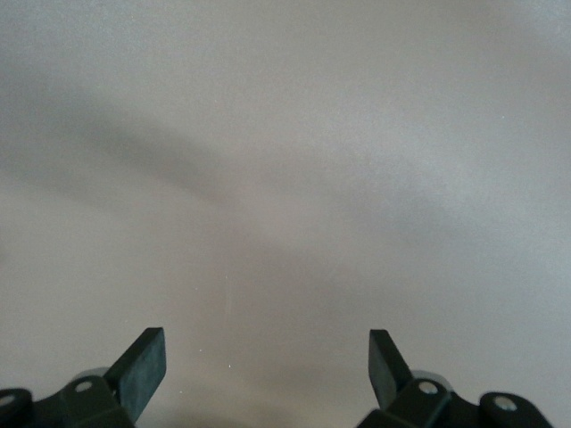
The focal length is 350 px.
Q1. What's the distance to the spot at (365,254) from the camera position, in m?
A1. About 0.330 meters.

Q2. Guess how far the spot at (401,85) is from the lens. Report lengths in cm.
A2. About 27.9 centimeters.

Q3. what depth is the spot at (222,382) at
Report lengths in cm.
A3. About 36.1 centimeters.

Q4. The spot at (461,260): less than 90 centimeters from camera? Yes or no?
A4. Yes.

